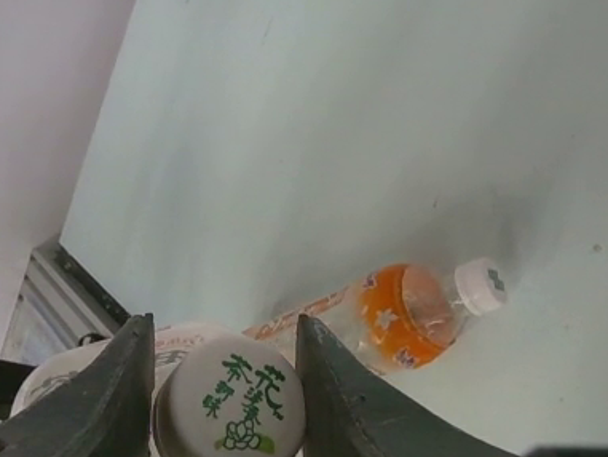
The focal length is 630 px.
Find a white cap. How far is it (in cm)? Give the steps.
Position in the image: (477, 278)
Endpoints: (470, 262), (491, 311)
Size in the image = sqrt((491 - 470)^2 + (311 - 262)^2) = 53 px
Real size: about 2.9 cm
Distance = focal length * real size / size in the image = 630 * 2.9 / 53 = 34.5 cm
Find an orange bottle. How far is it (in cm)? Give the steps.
Position in the image: (404, 313)
Endpoints: (363, 280), (402, 368)
Size in the image = sqrt((402 - 363)^2 + (368 - 280)^2) = 96 px
Real size: about 5.9 cm
Distance = focal length * real size / size in the image = 630 * 5.9 / 96 = 38.7 cm
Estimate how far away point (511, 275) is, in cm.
37.7
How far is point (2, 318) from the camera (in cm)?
86.8
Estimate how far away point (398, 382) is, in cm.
42.5
